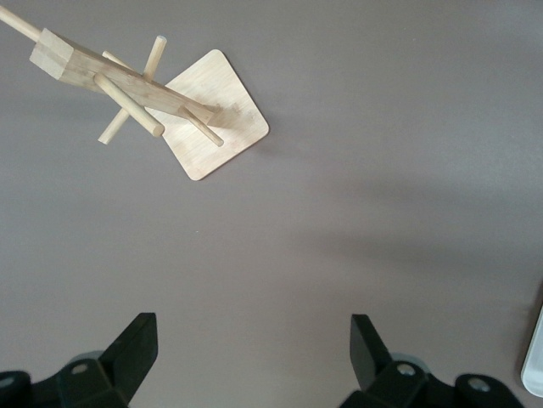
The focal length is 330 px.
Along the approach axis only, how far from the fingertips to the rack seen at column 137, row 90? 158 mm.
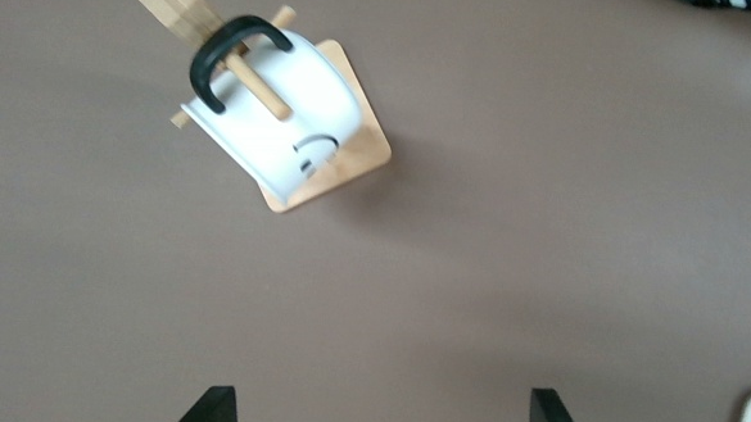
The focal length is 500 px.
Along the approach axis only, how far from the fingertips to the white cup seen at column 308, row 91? 163 mm.
